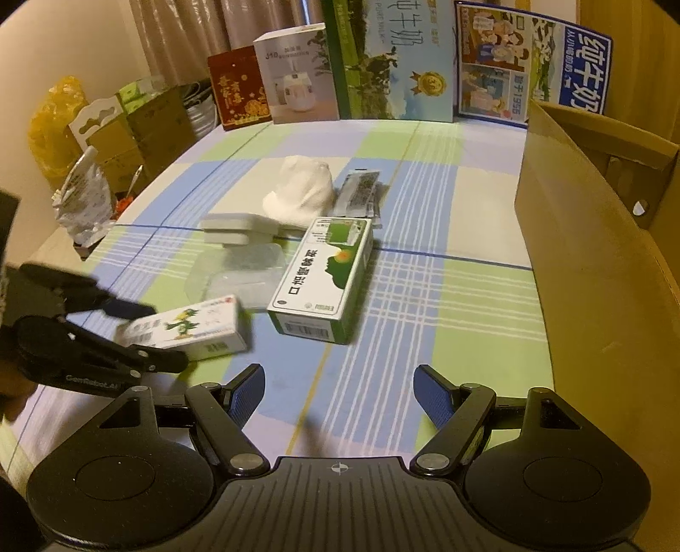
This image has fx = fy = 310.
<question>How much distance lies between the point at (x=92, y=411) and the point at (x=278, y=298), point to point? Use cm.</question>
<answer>20.8</answer>
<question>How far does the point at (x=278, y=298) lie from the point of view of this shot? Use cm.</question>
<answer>23.1</answer>
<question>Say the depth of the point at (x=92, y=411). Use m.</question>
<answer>0.210</answer>
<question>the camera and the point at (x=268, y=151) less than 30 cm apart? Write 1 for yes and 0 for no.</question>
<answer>0</answer>
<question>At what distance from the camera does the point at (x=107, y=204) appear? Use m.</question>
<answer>0.904</answer>
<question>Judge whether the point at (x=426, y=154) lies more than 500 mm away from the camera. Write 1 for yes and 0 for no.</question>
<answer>0</answer>
